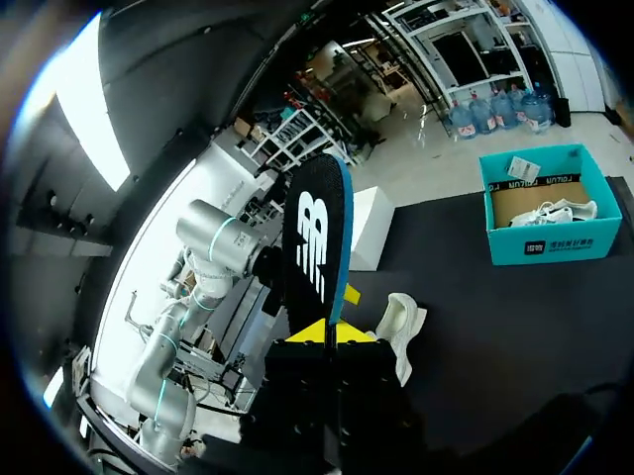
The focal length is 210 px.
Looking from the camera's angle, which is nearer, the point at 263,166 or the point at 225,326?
the point at 225,326

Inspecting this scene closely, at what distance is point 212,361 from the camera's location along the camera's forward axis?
159.7cm

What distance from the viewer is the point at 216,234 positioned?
13.03 inches

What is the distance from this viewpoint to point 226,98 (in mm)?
3164

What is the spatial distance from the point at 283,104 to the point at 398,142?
1987 millimetres

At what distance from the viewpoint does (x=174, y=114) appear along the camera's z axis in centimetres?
265.9

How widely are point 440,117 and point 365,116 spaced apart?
2810mm

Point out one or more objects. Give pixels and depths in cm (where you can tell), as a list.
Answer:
- shoe [400,321]
- insole [317,247]: 12.9 cm
- teal shoebox [550,241]
- white box [369,229]: 72.1 cm

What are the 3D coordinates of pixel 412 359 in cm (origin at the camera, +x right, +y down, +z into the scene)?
(21.0, 30.4, 45.4)

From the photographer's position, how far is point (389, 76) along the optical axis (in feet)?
14.885

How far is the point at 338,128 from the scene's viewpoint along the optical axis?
318.9 cm

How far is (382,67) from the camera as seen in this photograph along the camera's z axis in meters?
4.398

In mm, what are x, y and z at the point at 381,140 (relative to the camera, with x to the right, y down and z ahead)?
(923, -1916, 3437)

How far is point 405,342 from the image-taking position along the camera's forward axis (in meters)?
0.444

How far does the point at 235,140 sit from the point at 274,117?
1.883 meters

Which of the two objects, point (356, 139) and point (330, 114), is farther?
point (356, 139)

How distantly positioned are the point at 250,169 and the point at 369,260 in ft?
15.733
